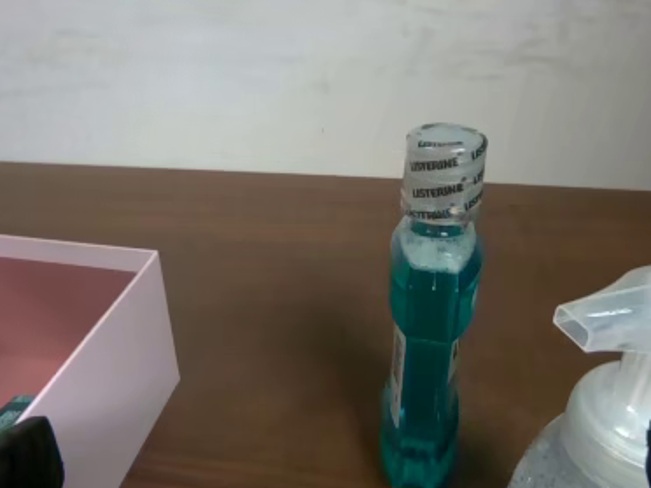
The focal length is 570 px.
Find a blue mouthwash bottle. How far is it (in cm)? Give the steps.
Position in the image: (434, 242)
Edge pixels: (391, 307), (471, 312)
Apparent size = √((471 − 391)² + (312 − 307)²) = 80 px
True size ≈ 3.2 cm
Distance = focal length × true size ÷ apparent size = 570 × 3.2 ÷ 80 = 22.8 cm
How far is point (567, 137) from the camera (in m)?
0.576
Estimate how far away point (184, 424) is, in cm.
32.0
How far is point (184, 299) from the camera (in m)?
0.426
